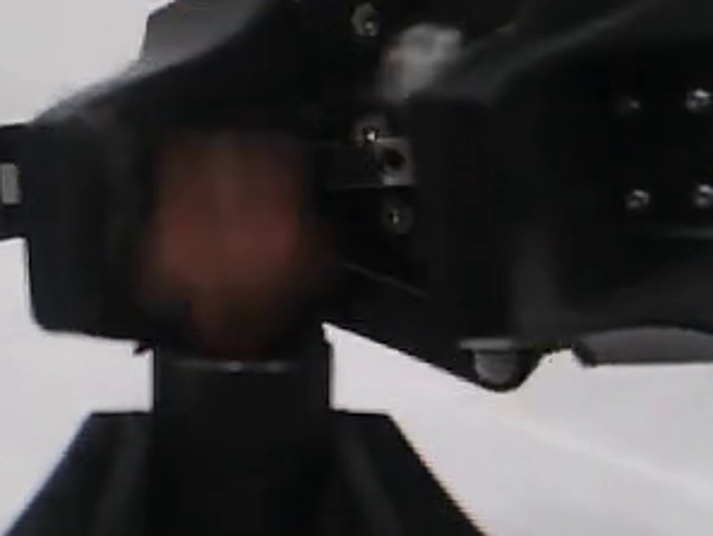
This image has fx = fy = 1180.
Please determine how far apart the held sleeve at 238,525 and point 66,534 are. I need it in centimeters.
2.1 centimeters.
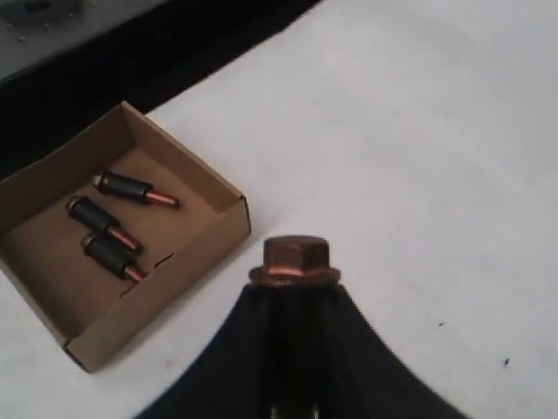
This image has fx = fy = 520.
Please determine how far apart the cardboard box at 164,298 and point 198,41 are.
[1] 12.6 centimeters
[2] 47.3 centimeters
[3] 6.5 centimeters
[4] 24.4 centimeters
4
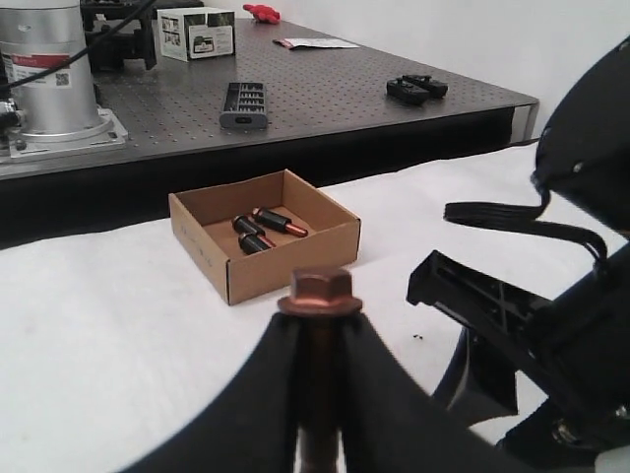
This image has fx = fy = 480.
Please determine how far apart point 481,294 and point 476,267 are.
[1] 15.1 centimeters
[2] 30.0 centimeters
2
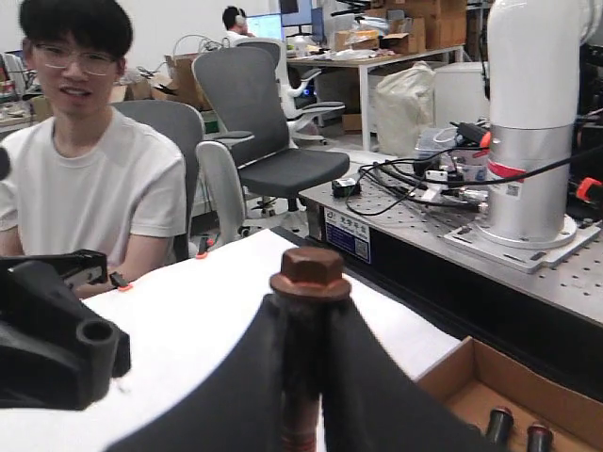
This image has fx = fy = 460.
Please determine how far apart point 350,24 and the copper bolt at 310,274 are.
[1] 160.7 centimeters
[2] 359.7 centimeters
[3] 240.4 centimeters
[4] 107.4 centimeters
2
